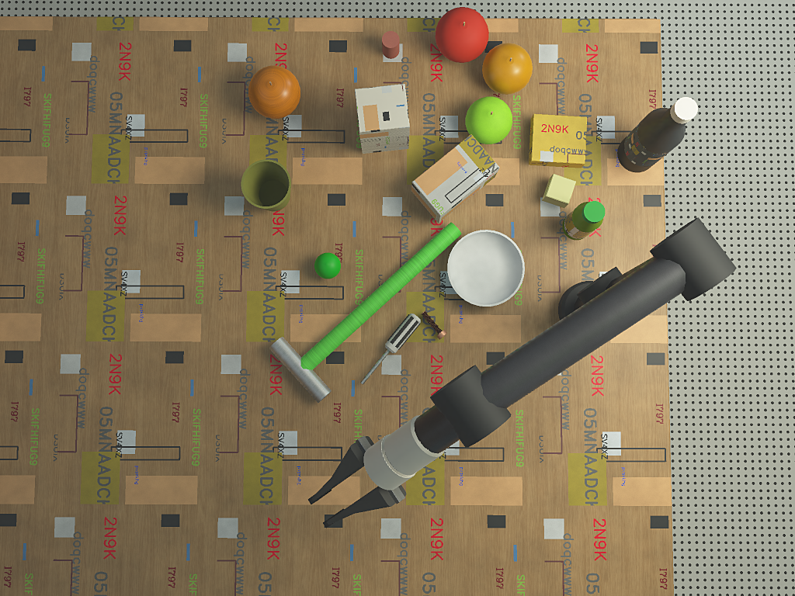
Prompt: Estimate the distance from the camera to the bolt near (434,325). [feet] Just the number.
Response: 4.3

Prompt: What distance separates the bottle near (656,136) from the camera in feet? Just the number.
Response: 3.9

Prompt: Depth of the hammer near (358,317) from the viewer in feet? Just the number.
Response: 4.3

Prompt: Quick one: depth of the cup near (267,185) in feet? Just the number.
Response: 4.4

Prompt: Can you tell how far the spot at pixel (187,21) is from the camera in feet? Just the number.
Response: 4.5

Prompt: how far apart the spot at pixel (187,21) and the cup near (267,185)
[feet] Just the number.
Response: 1.0

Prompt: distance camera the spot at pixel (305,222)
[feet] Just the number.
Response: 4.4

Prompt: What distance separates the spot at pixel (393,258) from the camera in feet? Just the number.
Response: 4.4

